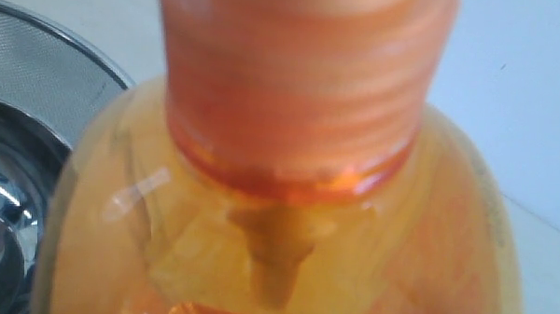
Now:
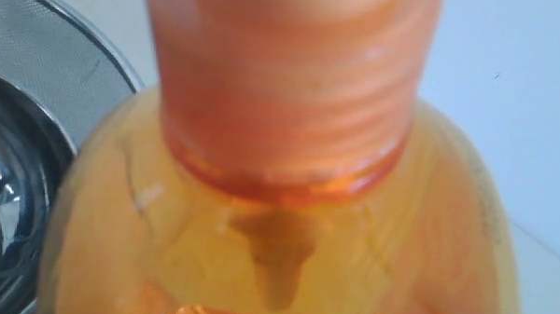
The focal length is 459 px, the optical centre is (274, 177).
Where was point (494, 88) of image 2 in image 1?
[501, 79]
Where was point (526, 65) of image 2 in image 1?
[532, 53]
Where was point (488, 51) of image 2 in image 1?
[492, 42]
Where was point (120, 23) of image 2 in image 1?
[125, 43]
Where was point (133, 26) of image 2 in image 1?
[138, 45]
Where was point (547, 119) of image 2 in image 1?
[558, 106]
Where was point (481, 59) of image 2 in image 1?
[485, 50]
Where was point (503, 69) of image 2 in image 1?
[509, 59]
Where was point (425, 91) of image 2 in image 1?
[431, 87]
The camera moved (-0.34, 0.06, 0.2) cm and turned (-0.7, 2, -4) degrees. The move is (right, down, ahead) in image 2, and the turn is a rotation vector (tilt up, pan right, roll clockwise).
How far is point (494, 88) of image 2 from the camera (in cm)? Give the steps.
In image 1: (501, 79)
Lens distortion: small
With the camera's turn undone = (501, 79) rotated by (0.7, -2, 4) degrees = (488, 90)
Parallax in x = 488 - 494 = -6 px, too small to triangulate
Depth: about 36.3 cm
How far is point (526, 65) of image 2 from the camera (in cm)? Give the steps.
In image 1: (532, 53)
Lens distortion: small
With the camera's turn undone = (532, 53) rotated by (0.7, -2, 4) degrees = (520, 67)
Parallax in x = 520 - 526 = -6 px, too small to triangulate
Depth: about 34.3 cm
